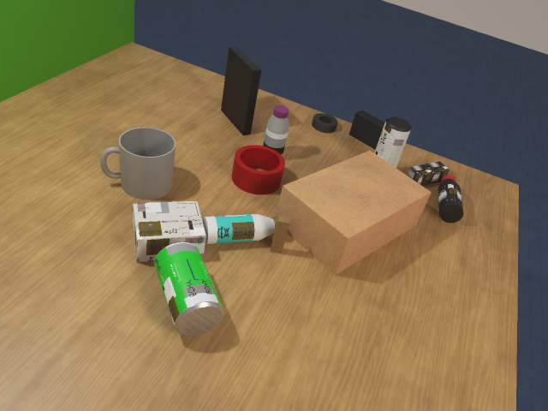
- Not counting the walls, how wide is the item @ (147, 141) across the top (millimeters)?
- 87 mm
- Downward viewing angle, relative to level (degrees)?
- 38 degrees
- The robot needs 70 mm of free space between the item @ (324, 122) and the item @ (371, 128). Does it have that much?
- No
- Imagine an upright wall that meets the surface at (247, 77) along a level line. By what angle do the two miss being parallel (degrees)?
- 1 degree
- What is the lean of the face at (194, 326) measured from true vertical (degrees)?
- 0 degrees
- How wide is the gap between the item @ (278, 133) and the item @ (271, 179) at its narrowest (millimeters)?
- 28 mm
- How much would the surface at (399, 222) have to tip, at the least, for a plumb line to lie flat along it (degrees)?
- 0 degrees
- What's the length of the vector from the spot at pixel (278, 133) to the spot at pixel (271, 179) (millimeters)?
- 118 mm
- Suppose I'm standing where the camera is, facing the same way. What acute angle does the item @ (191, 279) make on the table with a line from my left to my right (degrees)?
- 67 degrees
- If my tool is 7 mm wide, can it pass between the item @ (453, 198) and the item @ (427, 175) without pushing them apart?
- Yes
